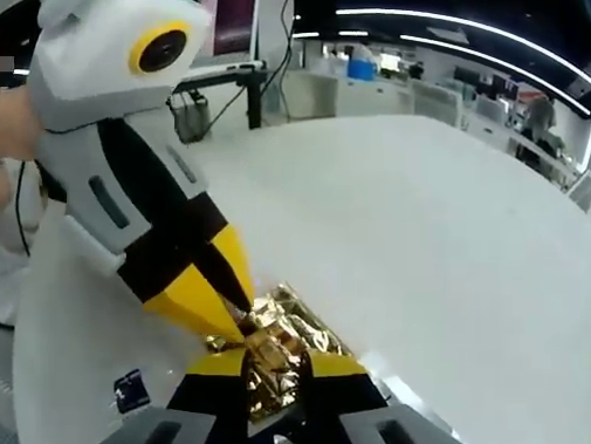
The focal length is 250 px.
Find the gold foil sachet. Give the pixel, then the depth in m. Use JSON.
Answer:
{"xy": [280, 347], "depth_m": 0.122}

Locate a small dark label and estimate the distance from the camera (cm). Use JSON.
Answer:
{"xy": [130, 391], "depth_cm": 8.7}

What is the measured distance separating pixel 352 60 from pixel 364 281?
2.99 metres

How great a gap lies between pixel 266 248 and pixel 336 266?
5.5 cm

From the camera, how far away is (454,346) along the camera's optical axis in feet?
0.39

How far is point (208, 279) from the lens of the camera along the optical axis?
121 millimetres

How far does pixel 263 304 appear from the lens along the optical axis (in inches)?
5.73

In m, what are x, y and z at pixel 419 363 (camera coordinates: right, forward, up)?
(0.074, 0.113, -0.079)

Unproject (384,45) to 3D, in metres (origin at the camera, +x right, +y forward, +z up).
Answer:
(1.931, 4.033, 3.767)

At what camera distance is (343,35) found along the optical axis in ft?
13.36

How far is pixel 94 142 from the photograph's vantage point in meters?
0.08

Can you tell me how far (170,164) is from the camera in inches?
4.55

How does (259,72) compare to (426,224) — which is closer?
(426,224)

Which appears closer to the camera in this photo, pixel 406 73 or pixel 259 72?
pixel 259 72

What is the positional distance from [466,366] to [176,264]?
0.17 meters

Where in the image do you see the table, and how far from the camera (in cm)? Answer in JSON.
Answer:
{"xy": [434, 265], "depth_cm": 17.9}

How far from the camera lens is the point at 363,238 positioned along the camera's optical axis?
20.3cm

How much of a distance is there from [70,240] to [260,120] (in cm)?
54.2

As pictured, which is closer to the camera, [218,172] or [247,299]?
[247,299]

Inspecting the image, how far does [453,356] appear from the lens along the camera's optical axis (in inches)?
4.48
